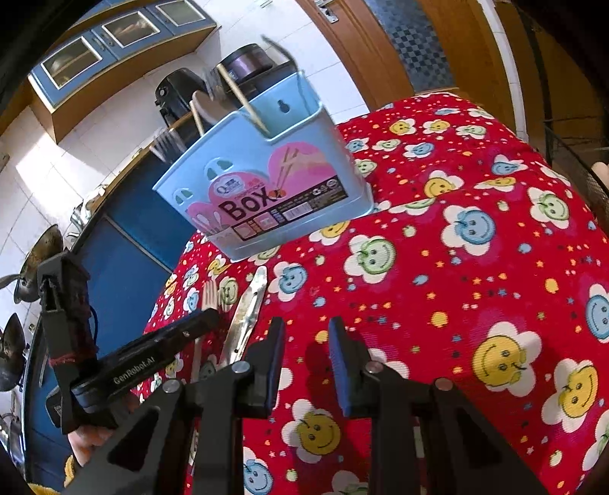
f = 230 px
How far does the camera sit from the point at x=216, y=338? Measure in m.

~0.206 meters

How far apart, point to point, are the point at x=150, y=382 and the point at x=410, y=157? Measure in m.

~0.423 meters

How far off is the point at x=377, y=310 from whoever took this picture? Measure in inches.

~5.5 inches

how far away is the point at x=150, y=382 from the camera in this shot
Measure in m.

~0.228 meters

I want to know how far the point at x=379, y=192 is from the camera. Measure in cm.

~21.9 centimeters

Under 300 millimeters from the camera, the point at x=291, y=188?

yes

